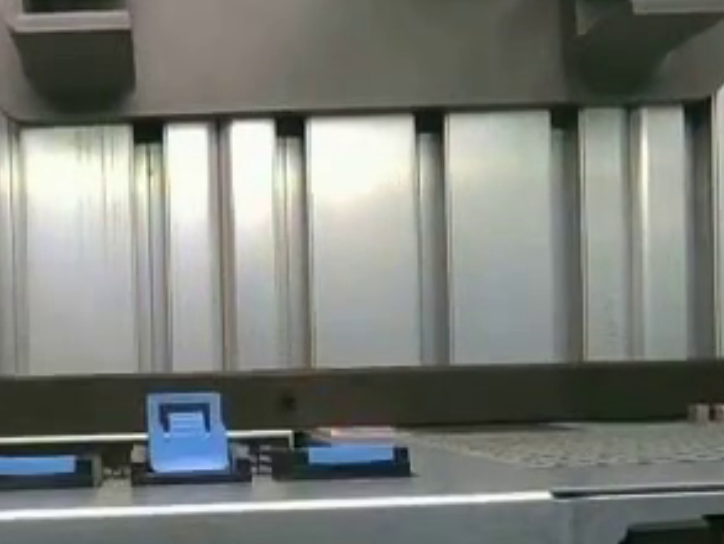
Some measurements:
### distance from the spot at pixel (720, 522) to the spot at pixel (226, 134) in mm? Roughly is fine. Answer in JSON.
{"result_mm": 194}

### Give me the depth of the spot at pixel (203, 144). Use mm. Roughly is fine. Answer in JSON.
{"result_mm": 275}

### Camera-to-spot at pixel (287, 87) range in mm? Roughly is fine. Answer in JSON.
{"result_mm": 278}

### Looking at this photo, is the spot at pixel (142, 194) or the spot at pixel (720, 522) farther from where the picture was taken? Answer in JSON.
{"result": "spot at pixel (142, 194)"}

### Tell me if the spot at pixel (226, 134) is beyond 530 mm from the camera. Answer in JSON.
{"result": false}

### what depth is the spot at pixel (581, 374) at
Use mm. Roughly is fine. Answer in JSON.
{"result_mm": 272}

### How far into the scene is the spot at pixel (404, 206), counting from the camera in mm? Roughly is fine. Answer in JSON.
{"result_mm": 285}

